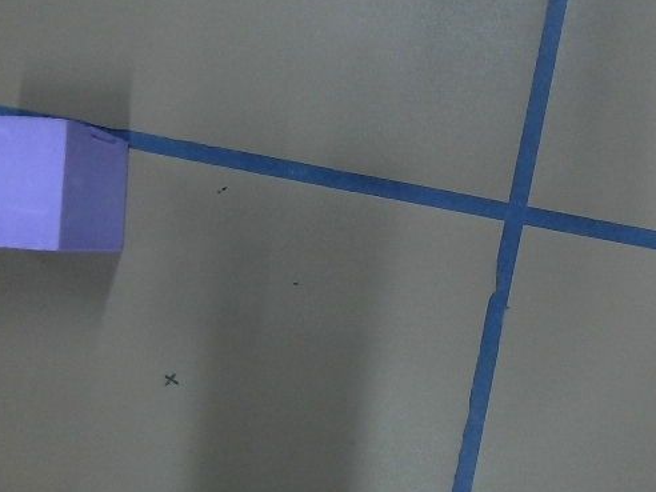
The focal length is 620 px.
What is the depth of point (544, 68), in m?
0.333
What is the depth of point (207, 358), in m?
0.334
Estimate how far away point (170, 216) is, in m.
0.335
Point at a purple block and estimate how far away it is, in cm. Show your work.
Pixel: (54, 172)
Edges: (53, 250), (56, 119)
Size in the image = √((56 - 53)² + (250 - 119)²) = 131 px
True size ≈ 5.9 cm
Depth = focal length × true size / size in the image = 620 × 5.9 / 131 = 27.9 cm
